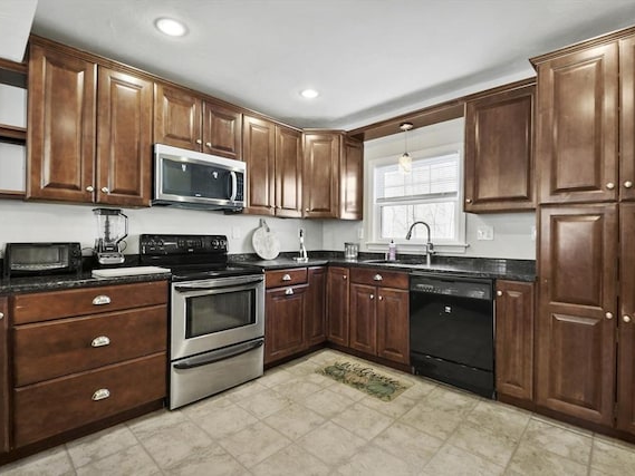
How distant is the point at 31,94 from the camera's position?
2020 mm

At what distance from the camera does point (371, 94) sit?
3.17 meters

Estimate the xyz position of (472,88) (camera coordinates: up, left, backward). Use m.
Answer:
(1.34, -1.39, -3.00)

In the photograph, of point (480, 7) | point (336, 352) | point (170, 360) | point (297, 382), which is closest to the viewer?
point (480, 7)

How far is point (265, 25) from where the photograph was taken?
2.10 m

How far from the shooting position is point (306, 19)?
205cm

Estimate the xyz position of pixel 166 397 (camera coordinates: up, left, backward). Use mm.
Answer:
(-1101, 1040, -2299)

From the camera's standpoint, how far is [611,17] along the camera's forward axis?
2.04 metres

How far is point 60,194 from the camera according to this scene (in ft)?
7.01

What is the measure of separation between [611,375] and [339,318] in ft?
6.72

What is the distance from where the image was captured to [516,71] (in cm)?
273

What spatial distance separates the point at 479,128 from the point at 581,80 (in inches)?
28.5

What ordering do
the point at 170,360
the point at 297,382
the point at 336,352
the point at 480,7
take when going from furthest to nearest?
the point at 336,352 > the point at 297,382 > the point at 170,360 > the point at 480,7

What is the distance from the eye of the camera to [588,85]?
209 centimetres

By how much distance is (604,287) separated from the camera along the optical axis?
6.65 feet

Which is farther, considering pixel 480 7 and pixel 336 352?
pixel 336 352

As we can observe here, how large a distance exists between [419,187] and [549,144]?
1.45 m

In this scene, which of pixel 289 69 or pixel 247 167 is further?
pixel 247 167

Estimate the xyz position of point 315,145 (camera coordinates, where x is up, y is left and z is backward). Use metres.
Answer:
(1.03, 0.03, -3.72)

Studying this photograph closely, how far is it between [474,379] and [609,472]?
87cm

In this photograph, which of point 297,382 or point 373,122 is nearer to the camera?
point 297,382

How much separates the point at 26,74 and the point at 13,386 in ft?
5.97

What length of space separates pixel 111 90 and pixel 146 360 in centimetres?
186
